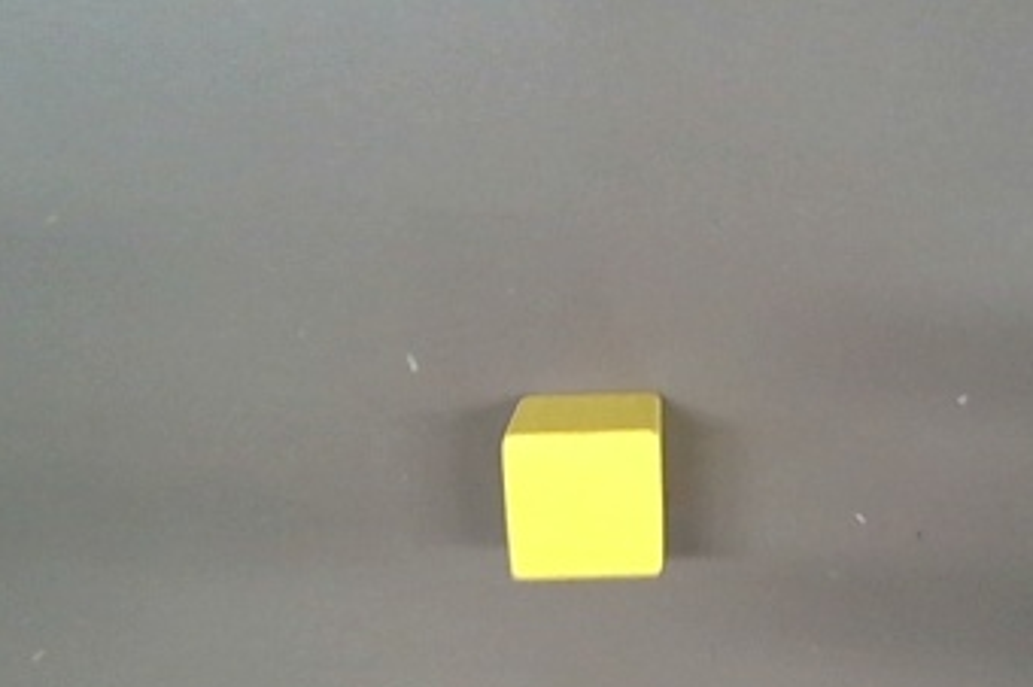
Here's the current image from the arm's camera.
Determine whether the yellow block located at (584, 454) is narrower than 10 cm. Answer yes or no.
Yes.
